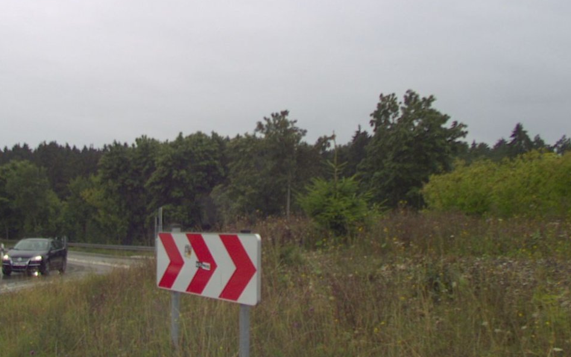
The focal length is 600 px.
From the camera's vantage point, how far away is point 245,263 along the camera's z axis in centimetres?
445

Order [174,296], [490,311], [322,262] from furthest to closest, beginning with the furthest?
[174,296], [490,311], [322,262]

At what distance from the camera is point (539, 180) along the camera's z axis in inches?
472

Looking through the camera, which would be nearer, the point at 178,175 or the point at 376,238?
the point at 376,238

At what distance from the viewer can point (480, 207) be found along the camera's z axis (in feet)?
40.6

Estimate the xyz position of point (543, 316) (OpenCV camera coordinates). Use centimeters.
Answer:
(216, 117, 569)

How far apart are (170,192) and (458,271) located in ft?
171

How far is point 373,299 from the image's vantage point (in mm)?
5833

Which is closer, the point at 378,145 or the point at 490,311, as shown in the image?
the point at 490,311

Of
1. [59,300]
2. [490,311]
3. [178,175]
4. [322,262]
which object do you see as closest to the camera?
[322,262]

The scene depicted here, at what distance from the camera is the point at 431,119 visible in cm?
4133

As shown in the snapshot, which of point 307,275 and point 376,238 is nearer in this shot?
point 307,275

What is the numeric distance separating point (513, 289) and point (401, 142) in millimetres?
36702

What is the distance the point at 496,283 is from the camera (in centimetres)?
627

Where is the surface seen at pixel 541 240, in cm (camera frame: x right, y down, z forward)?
(308, 76, 820)

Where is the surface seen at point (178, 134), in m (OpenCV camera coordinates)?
(-10.60, -4.30, 58.86)

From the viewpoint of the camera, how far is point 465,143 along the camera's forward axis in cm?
4512

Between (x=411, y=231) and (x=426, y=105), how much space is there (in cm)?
3569

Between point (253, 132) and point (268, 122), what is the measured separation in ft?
4.87

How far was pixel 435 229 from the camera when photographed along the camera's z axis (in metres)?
8.56

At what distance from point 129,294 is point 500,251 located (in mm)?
5110

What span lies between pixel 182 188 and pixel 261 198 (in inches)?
356

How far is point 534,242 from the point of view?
803 cm
